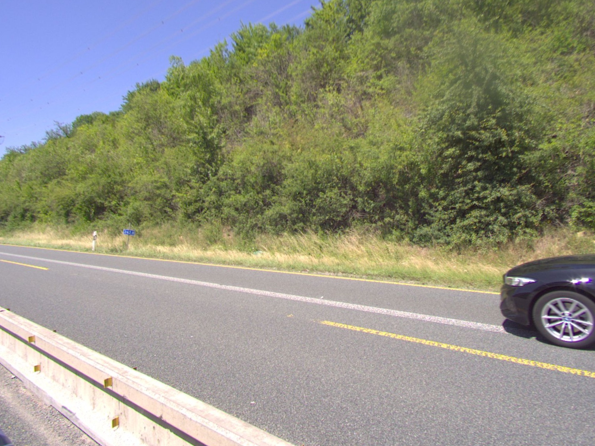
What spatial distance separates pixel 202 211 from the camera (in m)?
20.4

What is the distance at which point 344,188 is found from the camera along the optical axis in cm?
1480

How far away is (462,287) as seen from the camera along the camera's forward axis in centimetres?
835

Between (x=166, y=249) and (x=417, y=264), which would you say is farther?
(x=166, y=249)

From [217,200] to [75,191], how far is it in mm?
17788

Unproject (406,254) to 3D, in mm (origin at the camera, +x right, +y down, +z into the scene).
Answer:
(3187, 895, 11666)

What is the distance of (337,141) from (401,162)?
5.01m

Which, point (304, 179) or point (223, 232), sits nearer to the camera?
point (304, 179)

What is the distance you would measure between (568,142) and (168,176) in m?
20.5

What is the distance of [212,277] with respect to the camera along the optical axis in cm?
1019

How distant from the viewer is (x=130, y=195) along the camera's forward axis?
2604cm

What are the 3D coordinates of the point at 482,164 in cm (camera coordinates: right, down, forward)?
(524, -160, 1128)

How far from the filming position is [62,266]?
44.8ft

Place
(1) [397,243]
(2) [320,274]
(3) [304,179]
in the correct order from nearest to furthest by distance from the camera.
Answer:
1. (2) [320,274]
2. (1) [397,243]
3. (3) [304,179]

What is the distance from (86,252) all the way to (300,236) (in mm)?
12339

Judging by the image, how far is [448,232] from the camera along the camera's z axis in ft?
38.8

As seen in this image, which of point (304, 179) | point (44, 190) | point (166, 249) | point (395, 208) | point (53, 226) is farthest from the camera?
point (44, 190)

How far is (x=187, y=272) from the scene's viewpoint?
11315 millimetres

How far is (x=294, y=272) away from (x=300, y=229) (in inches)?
166

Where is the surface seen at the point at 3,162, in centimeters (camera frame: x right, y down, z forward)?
(-5590, -1111, 7241)

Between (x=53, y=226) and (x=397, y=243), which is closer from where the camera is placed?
(x=397, y=243)

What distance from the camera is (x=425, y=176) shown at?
40.8 ft

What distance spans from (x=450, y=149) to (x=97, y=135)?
4416 cm
